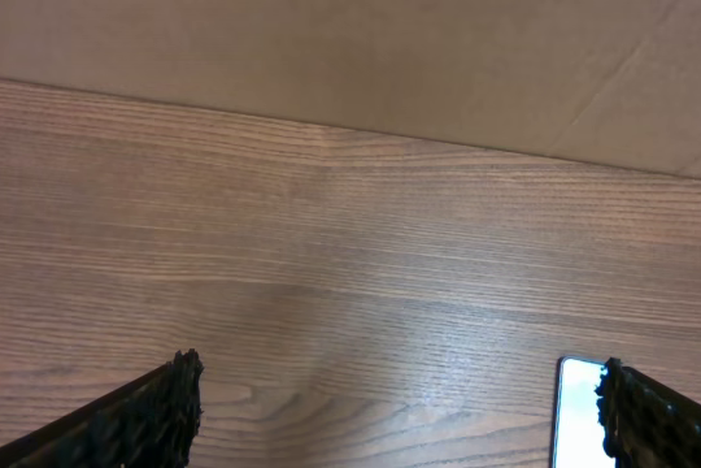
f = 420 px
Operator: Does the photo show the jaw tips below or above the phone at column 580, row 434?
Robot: above
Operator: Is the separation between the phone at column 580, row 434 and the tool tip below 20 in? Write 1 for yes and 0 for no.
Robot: 1
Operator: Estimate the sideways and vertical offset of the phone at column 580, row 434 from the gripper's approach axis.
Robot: right 6.0 in, down 9.5 in
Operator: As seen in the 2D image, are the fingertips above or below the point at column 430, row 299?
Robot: below
